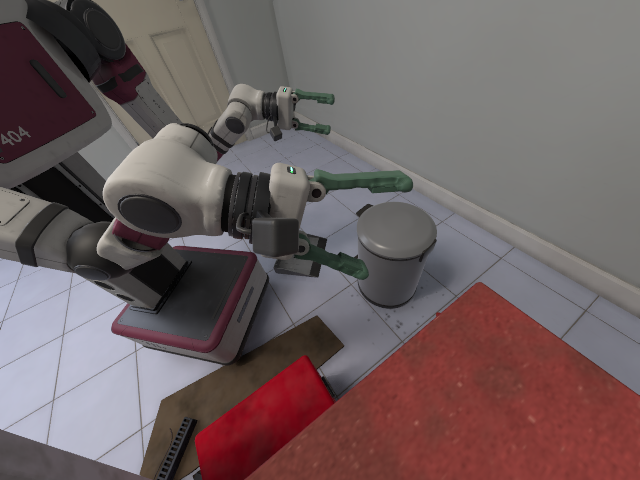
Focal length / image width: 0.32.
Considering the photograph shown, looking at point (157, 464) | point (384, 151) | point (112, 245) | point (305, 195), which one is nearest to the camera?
point (305, 195)

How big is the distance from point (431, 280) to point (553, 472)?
0.956 metres

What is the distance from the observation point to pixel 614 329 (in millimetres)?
787

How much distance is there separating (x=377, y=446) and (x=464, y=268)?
107.0 cm

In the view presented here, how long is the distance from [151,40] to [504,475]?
2251 millimetres

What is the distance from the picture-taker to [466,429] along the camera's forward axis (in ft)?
0.417

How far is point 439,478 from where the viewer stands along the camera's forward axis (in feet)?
0.383

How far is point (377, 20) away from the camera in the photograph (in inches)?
42.11

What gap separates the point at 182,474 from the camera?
2.243ft

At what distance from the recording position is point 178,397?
2.685 feet

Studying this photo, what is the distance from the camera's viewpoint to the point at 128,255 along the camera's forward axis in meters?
0.308

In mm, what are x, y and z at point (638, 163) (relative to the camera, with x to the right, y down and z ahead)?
(894, -215, 641)

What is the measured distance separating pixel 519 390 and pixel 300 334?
0.845 m

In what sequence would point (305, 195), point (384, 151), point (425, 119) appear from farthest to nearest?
point (384, 151)
point (425, 119)
point (305, 195)

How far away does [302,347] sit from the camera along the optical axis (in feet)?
2.863

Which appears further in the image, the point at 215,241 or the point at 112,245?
the point at 215,241

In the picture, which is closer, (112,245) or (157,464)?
(112,245)

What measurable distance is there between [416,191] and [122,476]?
58.88 inches

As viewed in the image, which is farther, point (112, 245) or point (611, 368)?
point (611, 368)

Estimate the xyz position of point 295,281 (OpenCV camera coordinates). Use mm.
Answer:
(-116, 196, 1081)

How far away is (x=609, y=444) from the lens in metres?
0.116

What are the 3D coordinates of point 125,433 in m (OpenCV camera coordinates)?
(-0.664, 0.660, 0.780)

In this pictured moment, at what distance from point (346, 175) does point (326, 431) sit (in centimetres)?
19.5
